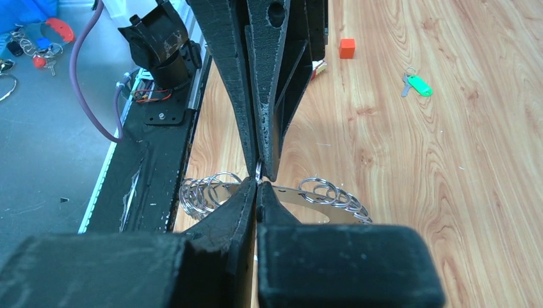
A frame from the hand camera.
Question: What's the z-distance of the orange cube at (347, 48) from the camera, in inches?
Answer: 19.7 inches.

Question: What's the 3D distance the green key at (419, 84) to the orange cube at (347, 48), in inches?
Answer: 5.6 inches.

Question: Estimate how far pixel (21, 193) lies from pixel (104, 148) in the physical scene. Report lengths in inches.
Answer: 5.4 inches.

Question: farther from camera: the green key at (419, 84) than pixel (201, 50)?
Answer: No.

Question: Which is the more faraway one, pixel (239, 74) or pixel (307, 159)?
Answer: Pixel (307, 159).

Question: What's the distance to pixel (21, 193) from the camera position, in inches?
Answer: 16.9 inches.

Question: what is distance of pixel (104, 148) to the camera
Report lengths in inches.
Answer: 18.0 inches.

